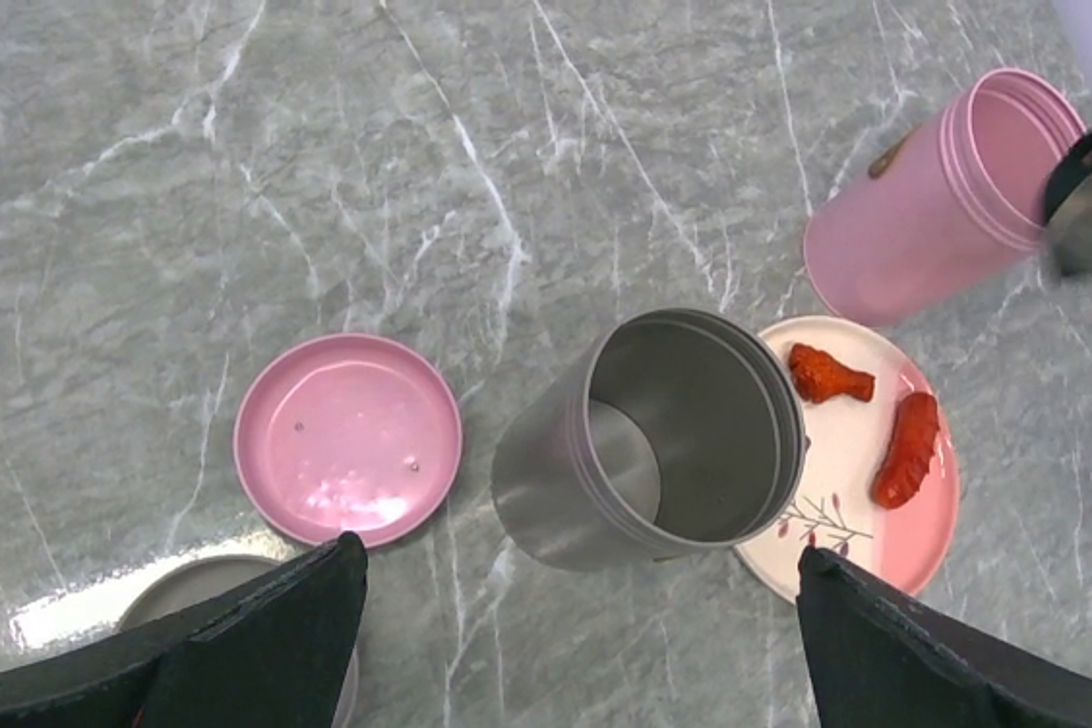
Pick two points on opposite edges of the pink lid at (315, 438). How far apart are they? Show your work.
Physical span ≈ 11.4 cm
Edges: (233, 436), (463, 443)
Span in pixels = √((463 - 233)² + (443 - 436)²) = 230 px
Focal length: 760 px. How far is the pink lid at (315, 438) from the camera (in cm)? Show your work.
Distance from the camera = focal length · physical span / span in pixels = 760 · 11.4 / 230 = 37.7 cm
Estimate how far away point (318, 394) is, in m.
0.403
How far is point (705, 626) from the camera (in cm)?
47.3
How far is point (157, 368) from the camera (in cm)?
38.5
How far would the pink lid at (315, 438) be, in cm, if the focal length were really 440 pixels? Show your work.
Distance from the camera = focal length · physical span / span in pixels = 440 · 11.4 / 230 = 21.8 cm
